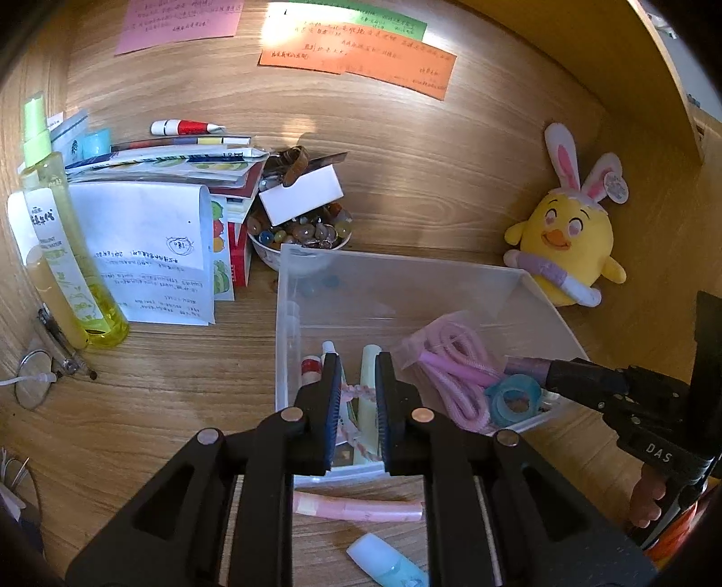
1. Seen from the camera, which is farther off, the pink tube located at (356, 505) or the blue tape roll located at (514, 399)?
the blue tape roll
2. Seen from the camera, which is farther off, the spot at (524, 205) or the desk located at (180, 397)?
the spot at (524, 205)
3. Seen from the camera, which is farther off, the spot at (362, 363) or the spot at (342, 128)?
the spot at (342, 128)
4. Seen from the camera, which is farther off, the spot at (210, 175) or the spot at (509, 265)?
the spot at (509, 265)
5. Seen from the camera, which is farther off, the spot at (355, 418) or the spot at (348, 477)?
the spot at (355, 418)
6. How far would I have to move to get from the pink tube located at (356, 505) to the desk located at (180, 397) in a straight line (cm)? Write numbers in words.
fifteen centimetres
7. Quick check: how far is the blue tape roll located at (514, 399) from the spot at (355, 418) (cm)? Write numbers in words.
twelve centimetres
